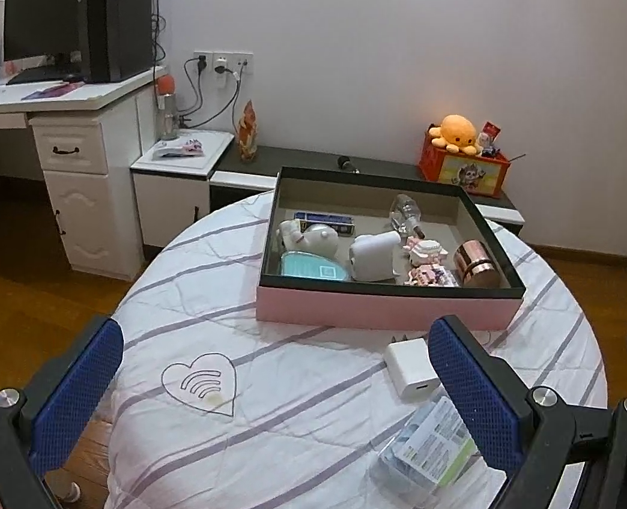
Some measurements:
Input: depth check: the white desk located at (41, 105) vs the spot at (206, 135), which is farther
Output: The spot at (206, 135)
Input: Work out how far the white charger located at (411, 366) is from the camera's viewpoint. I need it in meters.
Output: Approximately 0.311 meters
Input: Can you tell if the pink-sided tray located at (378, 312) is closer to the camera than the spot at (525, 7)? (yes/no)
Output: Yes
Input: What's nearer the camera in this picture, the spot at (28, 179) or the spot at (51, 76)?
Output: The spot at (51, 76)
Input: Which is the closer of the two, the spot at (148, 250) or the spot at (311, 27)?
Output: The spot at (311, 27)
